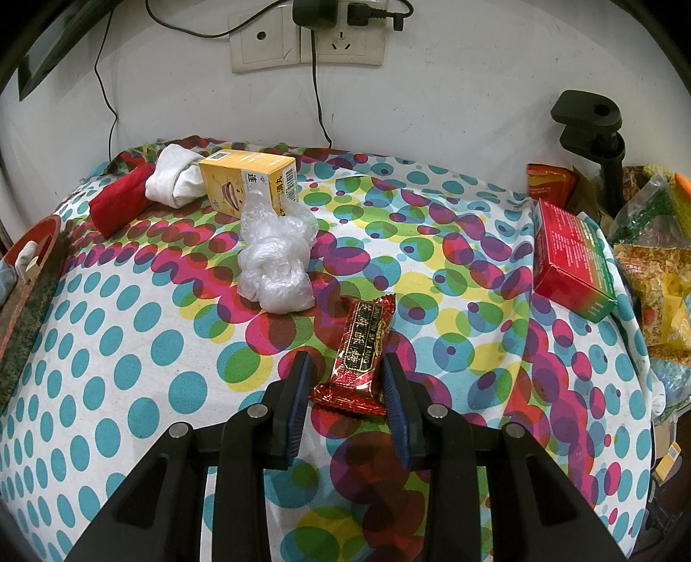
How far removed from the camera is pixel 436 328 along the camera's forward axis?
14.2 centimetres

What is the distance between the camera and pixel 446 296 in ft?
0.513

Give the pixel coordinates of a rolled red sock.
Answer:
(118, 201)

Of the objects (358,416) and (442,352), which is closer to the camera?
(358,416)

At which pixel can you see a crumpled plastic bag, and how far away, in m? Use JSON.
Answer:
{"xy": [277, 268], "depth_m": 0.130}

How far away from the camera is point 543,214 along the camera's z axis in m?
0.179

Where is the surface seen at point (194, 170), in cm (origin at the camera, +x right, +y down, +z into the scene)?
(-13.9, -11.2, 19.7)

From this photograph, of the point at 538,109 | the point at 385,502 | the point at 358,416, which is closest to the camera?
the point at 385,502

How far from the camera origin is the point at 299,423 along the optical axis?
8.3 centimetres

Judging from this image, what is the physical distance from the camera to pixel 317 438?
0.105 metres

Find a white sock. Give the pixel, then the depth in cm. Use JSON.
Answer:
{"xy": [172, 180], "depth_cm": 19.2}

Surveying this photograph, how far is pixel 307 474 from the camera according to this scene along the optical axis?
94 mm

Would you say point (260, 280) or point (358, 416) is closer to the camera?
point (358, 416)

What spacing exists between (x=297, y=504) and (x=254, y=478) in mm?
56

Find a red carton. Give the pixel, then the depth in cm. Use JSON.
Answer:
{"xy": [570, 260], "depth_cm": 14.3}

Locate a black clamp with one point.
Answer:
(600,138)

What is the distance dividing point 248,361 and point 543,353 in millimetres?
173

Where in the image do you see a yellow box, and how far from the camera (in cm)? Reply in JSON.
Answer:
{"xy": [248, 184], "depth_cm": 16.8}

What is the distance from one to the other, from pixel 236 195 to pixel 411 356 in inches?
6.62

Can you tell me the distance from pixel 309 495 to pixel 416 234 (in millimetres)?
178

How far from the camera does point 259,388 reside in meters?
0.119

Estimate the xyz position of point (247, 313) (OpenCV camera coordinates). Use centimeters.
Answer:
(-5.7, 1.2, 14.6)

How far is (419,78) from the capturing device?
19.6 cm
